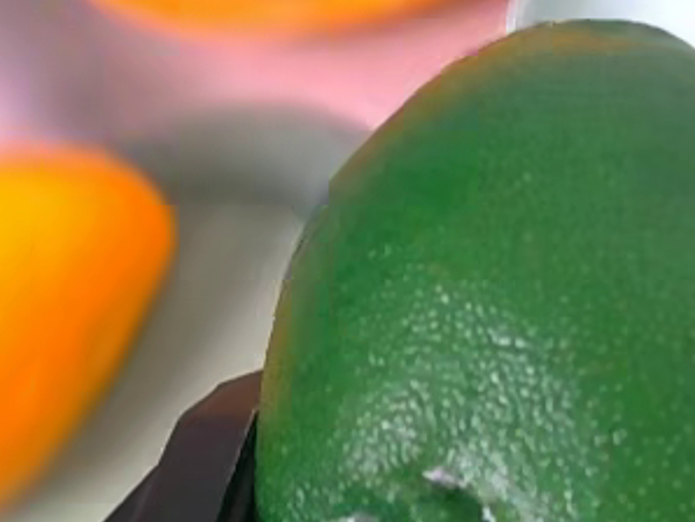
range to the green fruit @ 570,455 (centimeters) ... 6
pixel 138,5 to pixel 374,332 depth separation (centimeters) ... 17
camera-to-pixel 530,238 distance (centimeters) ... 6
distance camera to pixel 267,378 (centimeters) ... 7
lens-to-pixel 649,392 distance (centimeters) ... 6
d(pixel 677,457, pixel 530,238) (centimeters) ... 2
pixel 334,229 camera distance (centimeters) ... 7
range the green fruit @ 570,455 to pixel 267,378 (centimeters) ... 3
